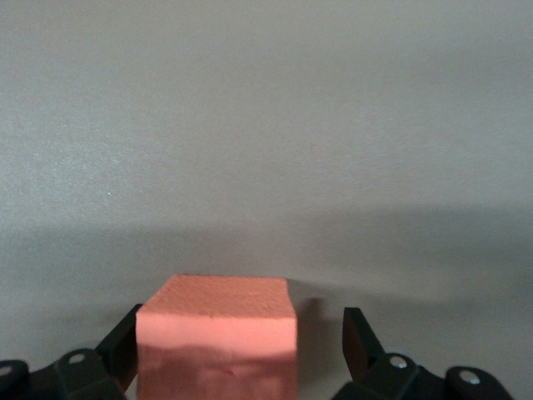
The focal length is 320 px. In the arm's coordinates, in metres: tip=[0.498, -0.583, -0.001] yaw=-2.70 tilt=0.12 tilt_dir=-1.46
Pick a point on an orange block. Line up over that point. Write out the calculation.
Orange block: pixel (217, 334)
Where the gripper would land: (248, 325)
Error right in the picture ≈ -0.009 m
Error up in the picture ≈ 0.015 m, ignoring height (the point only appears below the landing spot because of the viewpoint)
Picture right, in the arm's axes = (cos(yaw), sin(yaw)) = (cos(-2.70), sin(-2.70)) = (-0.904, -0.427)
Picture up, in the arm's axes = (-sin(yaw), cos(yaw)) = (0.427, -0.904)
Move = error right × picture right + error up × picture up = -0.009 × (-0.904, -0.427) + 0.015 × (0.427, -0.904) = (0.015, -0.010) m
Goal = tip + move = (0.498, -0.583) + (0.015, -0.010) = (0.513, -0.593) m
Length of the move = √(0.015² + (-0.010)²) = 0.018 m
Lined up before moving (within 0.02 m)? 0.018 < 0.02, so yes
